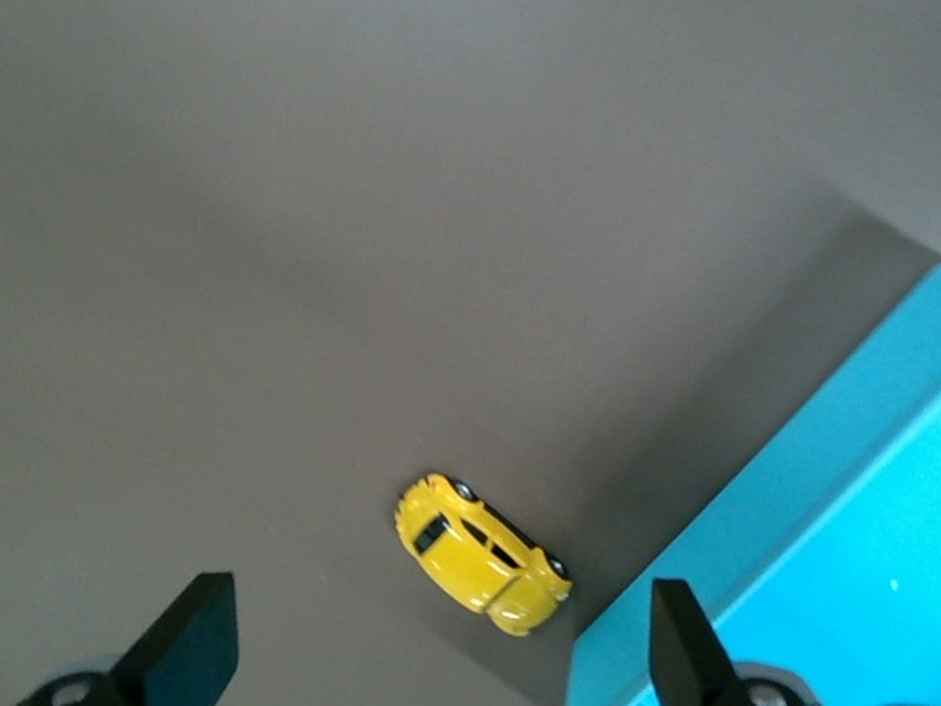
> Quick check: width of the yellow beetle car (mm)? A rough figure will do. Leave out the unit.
50
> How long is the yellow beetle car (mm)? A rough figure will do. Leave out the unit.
104
